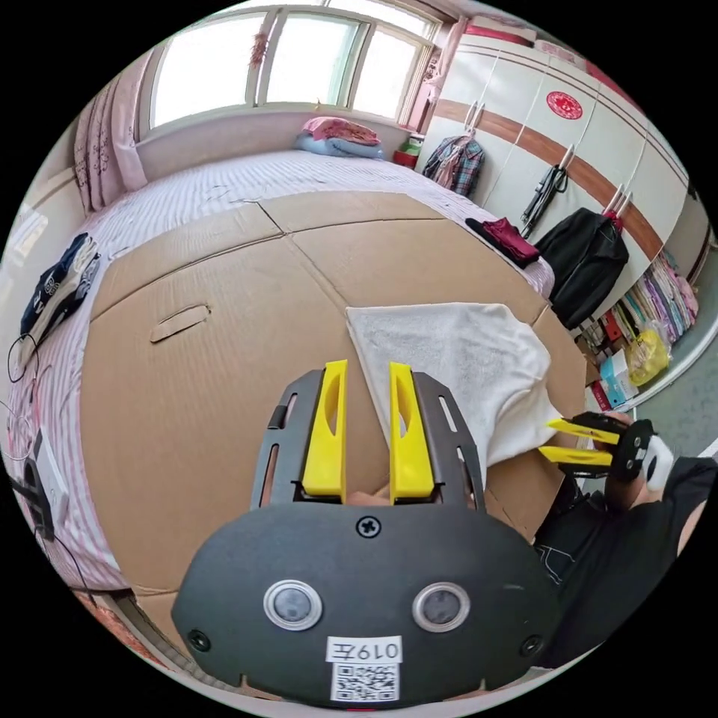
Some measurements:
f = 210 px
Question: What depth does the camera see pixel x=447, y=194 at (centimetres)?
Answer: Approx. 115.8 centimetres

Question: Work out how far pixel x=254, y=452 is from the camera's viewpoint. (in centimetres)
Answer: Approx. 21.4 centimetres

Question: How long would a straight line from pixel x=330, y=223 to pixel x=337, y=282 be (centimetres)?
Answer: Approx. 27.2 centimetres

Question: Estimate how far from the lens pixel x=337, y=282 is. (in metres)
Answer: Approx. 0.382 metres

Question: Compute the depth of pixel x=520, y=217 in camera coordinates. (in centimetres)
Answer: Approx. 143.2 centimetres

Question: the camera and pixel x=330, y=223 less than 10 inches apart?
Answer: No

